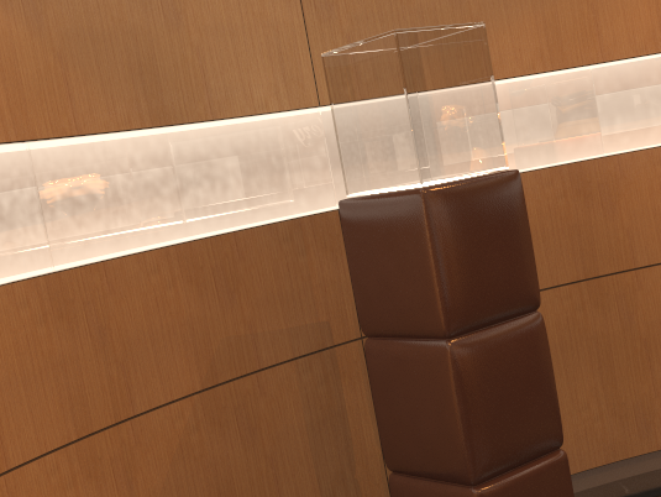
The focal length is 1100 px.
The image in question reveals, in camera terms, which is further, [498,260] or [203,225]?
[203,225]

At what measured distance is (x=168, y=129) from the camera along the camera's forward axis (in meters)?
3.80

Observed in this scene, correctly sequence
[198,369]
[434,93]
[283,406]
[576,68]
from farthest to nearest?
[576,68] > [283,406] > [198,369] > [434,93]

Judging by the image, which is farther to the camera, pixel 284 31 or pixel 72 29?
pixel 284 31

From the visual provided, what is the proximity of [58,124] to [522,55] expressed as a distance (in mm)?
2109

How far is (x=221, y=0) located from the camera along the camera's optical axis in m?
4.00

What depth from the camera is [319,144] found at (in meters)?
4.25

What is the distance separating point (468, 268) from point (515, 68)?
1467 millimetres

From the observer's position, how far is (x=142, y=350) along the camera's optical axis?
3624 millimetres

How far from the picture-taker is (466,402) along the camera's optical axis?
348cm

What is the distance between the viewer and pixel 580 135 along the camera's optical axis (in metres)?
4.75

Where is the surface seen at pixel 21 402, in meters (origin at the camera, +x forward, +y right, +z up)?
(3.19, -0.89, -0.45)

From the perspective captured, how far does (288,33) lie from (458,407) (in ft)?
5.25

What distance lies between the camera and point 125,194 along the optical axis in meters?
3.64

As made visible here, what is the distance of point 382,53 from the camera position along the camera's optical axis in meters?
3.49

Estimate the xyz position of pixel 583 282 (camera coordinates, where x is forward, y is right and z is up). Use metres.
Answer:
(4.77, 1.11, -0.15)

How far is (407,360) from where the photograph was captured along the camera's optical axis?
3.62 metres

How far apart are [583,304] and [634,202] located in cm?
51

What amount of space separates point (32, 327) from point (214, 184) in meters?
0.93

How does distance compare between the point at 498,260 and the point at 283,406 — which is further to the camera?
the point at 283,406

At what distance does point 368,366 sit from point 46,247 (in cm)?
117

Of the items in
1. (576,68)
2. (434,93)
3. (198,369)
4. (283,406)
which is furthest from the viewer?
(576,68)

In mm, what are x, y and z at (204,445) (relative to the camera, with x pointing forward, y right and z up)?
(3794, -435, -681)
